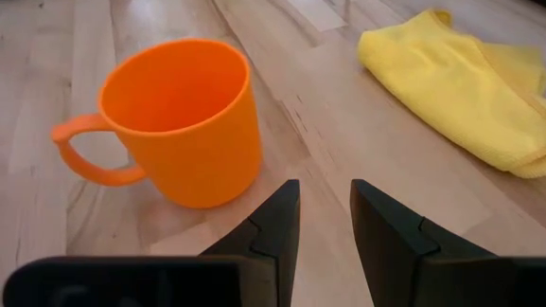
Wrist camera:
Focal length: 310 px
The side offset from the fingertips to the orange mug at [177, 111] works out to 10.1 cm left.
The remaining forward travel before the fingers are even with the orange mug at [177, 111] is 12.2 cm.
